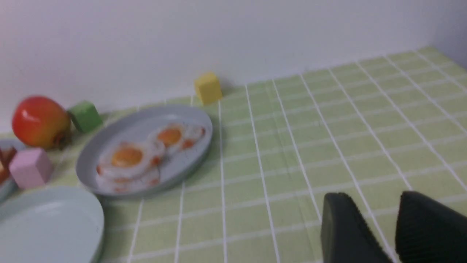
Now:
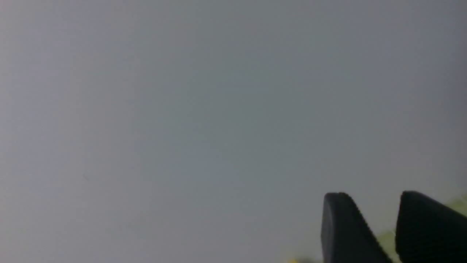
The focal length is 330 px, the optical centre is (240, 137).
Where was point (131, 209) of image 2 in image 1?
out of view
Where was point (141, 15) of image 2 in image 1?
out of view
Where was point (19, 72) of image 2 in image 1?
out of view
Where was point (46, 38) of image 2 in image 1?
out of view
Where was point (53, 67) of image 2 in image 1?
out of view
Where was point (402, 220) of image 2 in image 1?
on the gripper
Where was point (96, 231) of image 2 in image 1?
out of view
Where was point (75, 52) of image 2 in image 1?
out of view
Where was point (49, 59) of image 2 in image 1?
out of view
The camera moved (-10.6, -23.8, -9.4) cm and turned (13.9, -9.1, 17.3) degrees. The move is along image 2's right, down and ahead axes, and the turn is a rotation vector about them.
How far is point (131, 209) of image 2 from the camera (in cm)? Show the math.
In image 1: out of view, so can't triangulate
Estimated depth ~ 59.4 cm
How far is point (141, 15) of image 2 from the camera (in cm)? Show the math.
In image 1: out of view, so can't triangulate
Estimated depth ~ 46.4 cm
